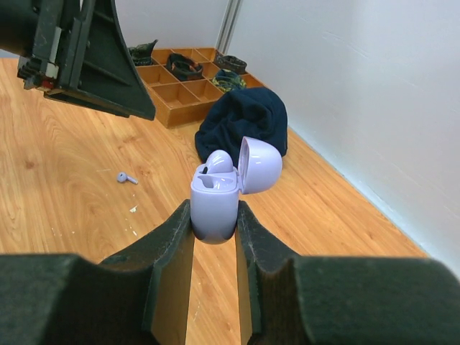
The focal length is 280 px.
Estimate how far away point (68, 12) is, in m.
0.21
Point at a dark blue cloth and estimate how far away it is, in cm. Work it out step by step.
Location: (253, 113)
Opposite edges: (197, 132), (287, 122)
Apparent span = √((287 - 197)² + (132 - 122)²) = 91 px
Real span ≈ 19.0 cm
Depth = focal length · real span / apparent span = 280 · 19.0 / 91 = 58.5 cm
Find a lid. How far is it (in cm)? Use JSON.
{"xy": [259, 162], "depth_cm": 11.4}
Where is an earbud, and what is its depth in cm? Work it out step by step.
Location: (219, 162)
Opposite edges: (206, 162), (231, 160)
Apparent span = √((231 - 206)² + (162 - 160)²) = 25 px
Real span ≈ 1.2 cm
Depth = focal length · real span / apparent span = 280 · 1.2 / 25 = 13.4 cm
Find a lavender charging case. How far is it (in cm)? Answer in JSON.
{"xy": [214, 197], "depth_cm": 10.9}
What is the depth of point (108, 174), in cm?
45.9
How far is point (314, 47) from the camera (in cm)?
68.8
